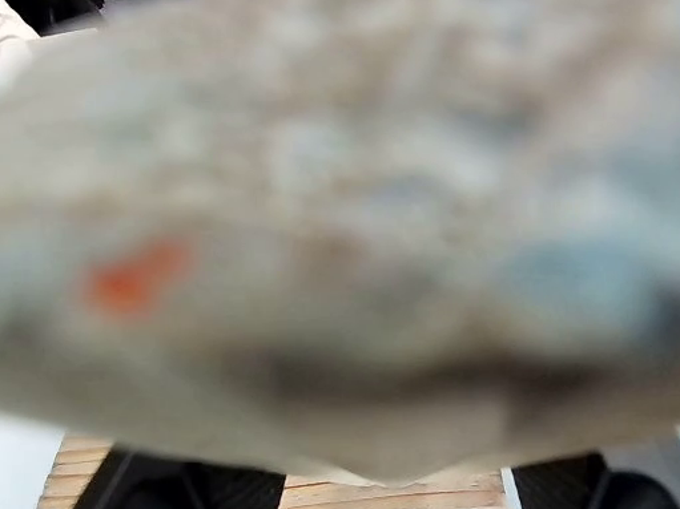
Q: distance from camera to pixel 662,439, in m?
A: 0.051 m
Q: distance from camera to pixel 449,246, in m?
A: 0.056 m
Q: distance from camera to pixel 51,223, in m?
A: 0.093 m
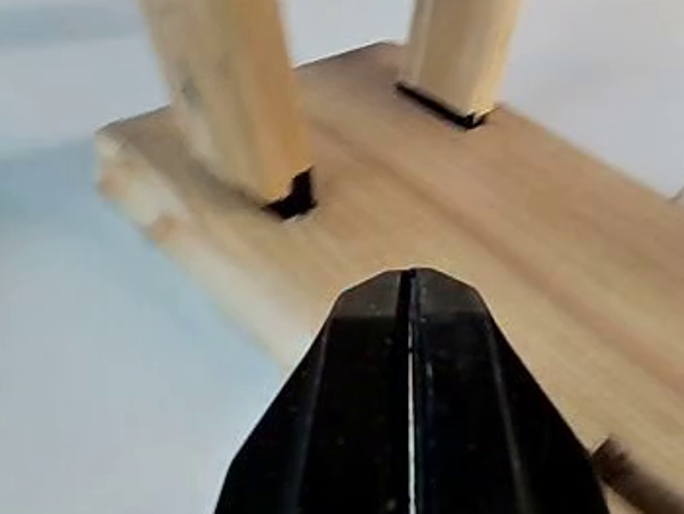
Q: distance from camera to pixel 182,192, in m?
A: 0.170 m
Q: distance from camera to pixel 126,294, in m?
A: 0.175 m
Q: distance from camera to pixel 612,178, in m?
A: 0.193 m
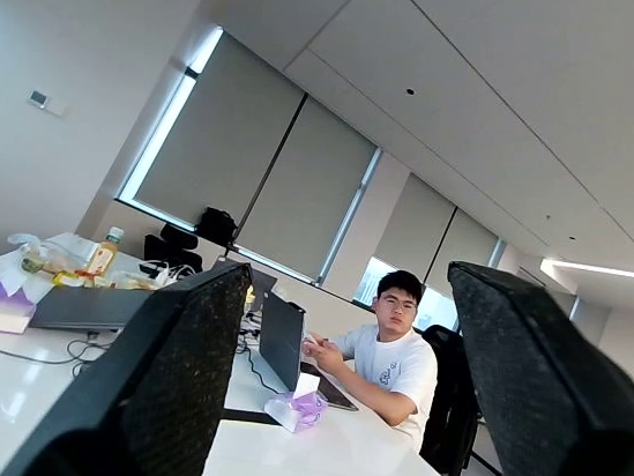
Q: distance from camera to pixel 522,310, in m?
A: 0.064 m
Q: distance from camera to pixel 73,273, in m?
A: 1.041 m
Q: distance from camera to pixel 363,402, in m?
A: 1.168 m
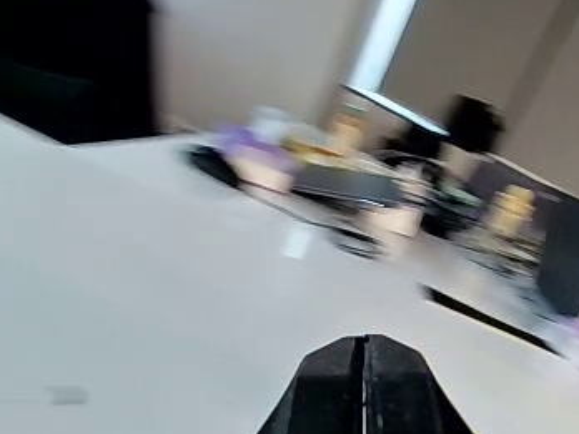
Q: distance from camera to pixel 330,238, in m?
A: 0.765 m
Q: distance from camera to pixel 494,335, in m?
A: 0.676 m
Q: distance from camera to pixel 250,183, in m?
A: 0.852 m
